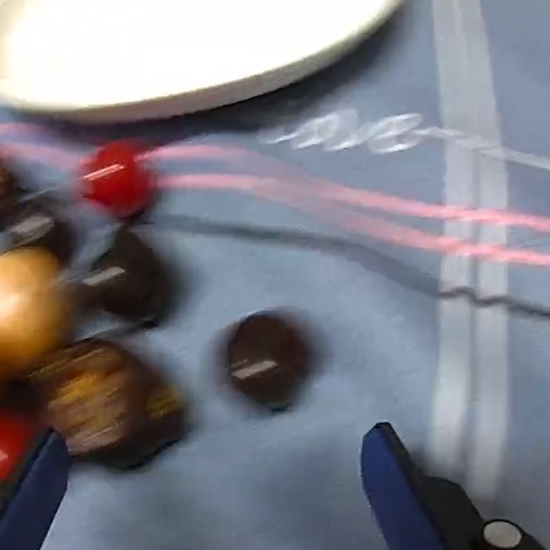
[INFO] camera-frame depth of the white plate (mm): 281
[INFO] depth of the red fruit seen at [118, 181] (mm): 193
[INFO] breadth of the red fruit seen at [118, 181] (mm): 27
